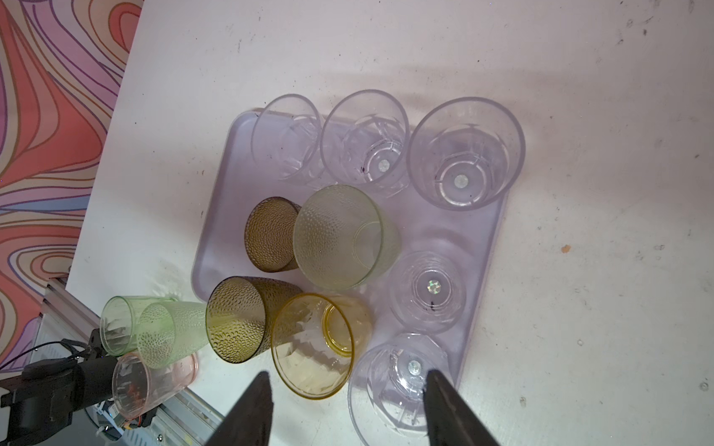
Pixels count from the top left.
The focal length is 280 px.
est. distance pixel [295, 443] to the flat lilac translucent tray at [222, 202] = 318 millimetres.
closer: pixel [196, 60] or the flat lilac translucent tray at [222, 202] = The flat lilac translucent tray at [222, 202].
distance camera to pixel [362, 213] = 216 millimetres.
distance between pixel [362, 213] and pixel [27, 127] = 698 millimetres.
